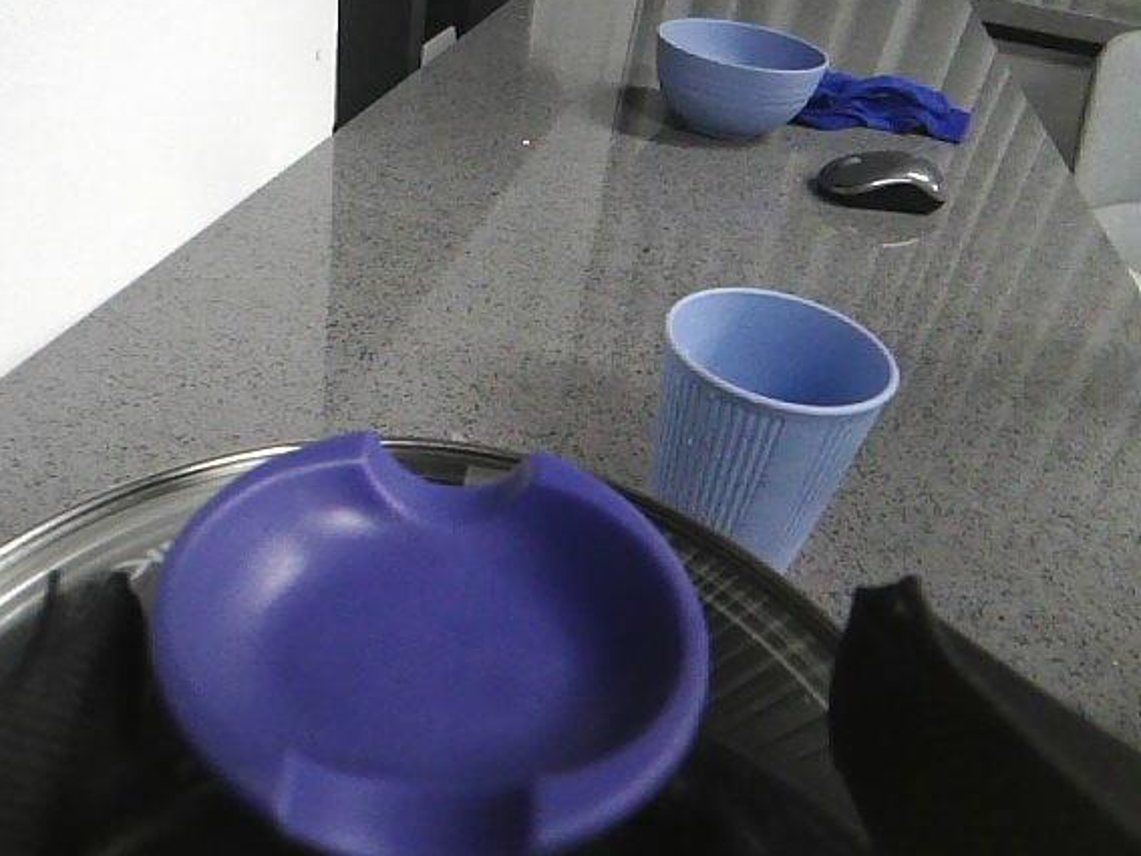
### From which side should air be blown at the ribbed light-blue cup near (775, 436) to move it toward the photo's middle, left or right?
right

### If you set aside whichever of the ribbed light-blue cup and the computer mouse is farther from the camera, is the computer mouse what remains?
no

